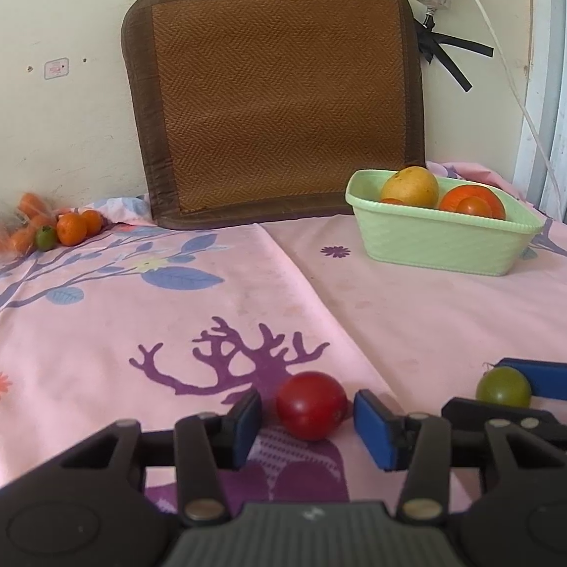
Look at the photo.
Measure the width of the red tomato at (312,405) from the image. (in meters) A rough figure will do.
Looks like 0.03 m.
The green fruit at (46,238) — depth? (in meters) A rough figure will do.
The camera is 0.33 m from the green fruit at (46,238).
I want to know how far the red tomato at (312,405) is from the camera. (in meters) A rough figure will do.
Maybe 0.14 m.
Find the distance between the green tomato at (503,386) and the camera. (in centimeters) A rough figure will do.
15 cm or so.
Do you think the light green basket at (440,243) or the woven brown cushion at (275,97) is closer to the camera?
That would be the light green basket.
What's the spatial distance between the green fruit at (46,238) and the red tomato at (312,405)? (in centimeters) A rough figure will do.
Estimated: 37 cm.
